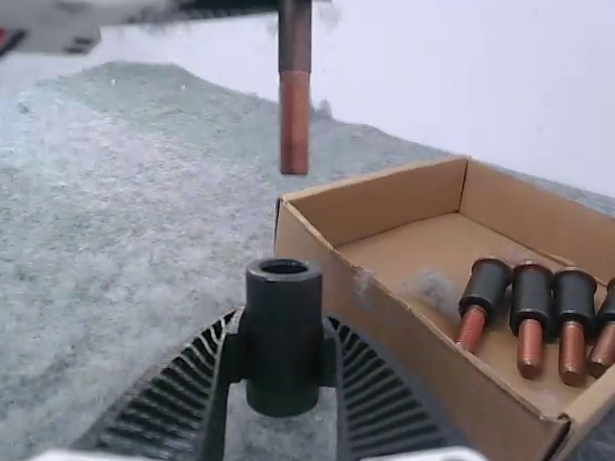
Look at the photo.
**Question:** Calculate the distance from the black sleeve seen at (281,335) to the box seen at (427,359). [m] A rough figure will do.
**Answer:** 0.07 meters

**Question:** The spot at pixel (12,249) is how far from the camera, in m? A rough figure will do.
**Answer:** 0.25 meters

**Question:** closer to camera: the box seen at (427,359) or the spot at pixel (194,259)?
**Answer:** the box seen at (427,359)

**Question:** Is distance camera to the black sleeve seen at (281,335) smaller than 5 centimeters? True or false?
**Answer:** false

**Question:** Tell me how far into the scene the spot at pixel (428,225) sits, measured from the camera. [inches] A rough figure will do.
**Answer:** 12 inches

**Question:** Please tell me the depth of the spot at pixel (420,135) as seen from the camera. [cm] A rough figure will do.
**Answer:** 45 centimeters

